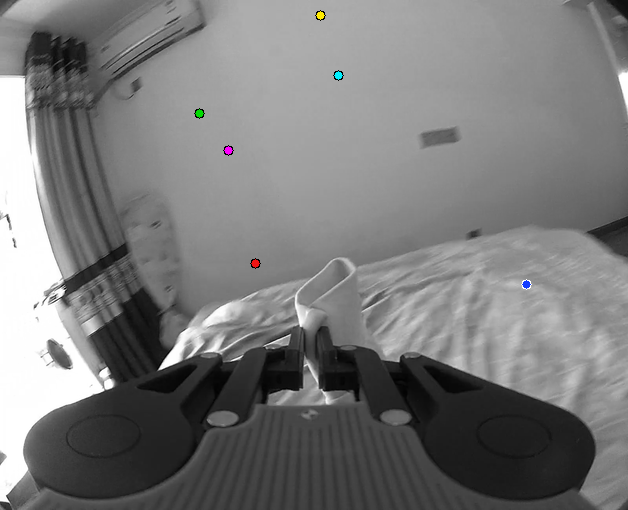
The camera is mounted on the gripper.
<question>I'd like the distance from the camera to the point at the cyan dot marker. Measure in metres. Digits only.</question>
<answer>1.43</answer>
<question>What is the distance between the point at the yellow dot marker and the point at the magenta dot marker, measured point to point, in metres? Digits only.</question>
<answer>1.04</answer>
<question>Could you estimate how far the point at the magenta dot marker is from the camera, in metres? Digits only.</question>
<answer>1.65</answer>
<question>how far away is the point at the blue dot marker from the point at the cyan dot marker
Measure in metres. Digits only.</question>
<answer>1.45</answer>
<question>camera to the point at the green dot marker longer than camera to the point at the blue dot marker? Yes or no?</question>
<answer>Yes.</answer>
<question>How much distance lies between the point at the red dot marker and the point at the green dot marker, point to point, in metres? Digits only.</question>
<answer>1.04</answer>
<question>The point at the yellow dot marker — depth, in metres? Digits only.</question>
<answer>1.29</answer>
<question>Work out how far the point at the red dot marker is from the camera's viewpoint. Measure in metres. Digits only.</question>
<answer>1.88</answer>
